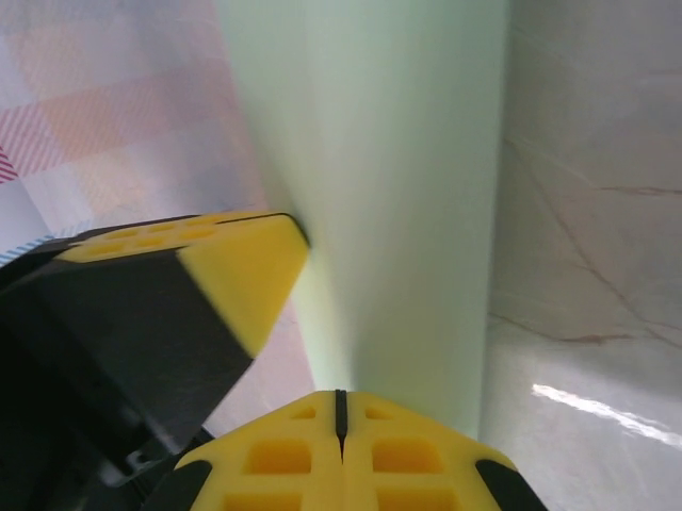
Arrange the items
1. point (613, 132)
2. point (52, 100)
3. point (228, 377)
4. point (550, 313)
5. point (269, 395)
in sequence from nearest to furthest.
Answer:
point (613, 132) → point (550, 313) → point (228, 377) → point (269, 395) → point (52, 100)

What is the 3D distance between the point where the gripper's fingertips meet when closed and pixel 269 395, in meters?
0.153

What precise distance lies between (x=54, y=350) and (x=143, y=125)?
115 millimetres

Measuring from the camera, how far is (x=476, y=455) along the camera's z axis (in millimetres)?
63

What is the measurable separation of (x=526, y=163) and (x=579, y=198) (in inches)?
0.41

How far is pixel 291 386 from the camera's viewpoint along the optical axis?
0.203 m

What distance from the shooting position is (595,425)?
89mm

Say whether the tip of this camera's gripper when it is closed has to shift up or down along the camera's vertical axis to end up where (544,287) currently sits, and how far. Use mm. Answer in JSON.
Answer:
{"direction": "up", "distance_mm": 29}

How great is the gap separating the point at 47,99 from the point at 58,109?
0.052ft

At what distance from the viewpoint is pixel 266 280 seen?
0.115 meters

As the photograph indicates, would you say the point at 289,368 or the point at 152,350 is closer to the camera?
the point at 152,350

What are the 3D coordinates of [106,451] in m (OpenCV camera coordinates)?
(-0.063, 0.053, 0.113)

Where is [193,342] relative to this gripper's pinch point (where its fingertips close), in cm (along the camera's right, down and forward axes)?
(-3.8, -1.3, 1.3)

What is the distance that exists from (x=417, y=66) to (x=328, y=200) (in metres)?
0.045

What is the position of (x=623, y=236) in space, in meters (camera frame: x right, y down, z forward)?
(0.047, -0.003, 0.068)

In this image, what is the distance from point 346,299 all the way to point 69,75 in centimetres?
20.2

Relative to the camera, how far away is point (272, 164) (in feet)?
0.417

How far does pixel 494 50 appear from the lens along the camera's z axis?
0.067 metres

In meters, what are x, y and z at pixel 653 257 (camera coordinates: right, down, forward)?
(0.051, 0.000, 0.066)

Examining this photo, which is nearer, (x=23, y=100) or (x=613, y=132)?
(x=613, y=132)

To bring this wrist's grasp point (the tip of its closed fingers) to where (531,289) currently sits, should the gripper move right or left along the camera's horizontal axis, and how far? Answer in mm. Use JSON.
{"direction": "right", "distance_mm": 38}

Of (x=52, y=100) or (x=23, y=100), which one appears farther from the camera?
(x=23, y=100)

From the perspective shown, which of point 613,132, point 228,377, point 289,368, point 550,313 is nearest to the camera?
point 613,132

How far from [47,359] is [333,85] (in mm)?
96

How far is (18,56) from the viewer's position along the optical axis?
0.884 ft

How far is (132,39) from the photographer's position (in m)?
0.152

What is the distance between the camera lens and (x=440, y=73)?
75 millimetres
